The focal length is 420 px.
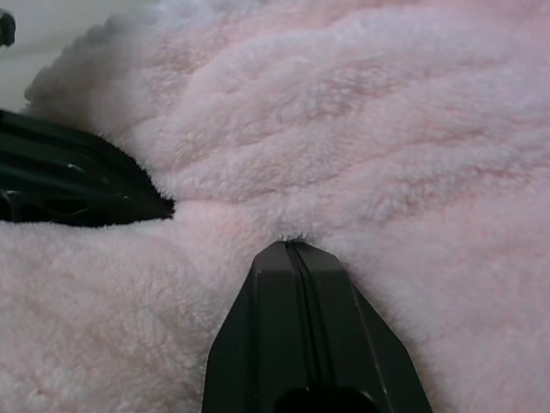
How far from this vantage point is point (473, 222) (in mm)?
85

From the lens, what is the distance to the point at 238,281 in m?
0.086

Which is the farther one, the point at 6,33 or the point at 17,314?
the point at 6,33

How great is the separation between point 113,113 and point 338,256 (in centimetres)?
6.9

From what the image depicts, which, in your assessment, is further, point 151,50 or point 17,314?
point 151,50

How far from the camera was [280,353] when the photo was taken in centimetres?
6.1

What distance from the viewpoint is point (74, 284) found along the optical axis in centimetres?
7.6

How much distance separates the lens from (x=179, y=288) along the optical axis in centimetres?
8.3

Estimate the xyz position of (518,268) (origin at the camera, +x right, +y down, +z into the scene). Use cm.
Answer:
(4.4, 1.1, 8.0)

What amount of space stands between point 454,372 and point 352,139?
0.159ft

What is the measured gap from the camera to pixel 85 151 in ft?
0.348

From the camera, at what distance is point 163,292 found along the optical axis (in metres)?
0.081

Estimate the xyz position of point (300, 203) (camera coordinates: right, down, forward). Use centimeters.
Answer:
(0.5, -0.1, 9.1)

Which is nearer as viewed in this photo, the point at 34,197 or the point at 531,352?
the point at 531,352

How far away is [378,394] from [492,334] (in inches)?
1.14

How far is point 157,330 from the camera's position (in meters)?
0.073

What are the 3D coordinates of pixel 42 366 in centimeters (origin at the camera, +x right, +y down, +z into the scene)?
(-3.5, 2.4, 6.0)

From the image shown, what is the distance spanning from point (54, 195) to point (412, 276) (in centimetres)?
8.4

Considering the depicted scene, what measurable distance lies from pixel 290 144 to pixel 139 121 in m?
0.040

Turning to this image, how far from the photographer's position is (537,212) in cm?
8.4

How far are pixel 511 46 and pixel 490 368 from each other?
2.63 inches
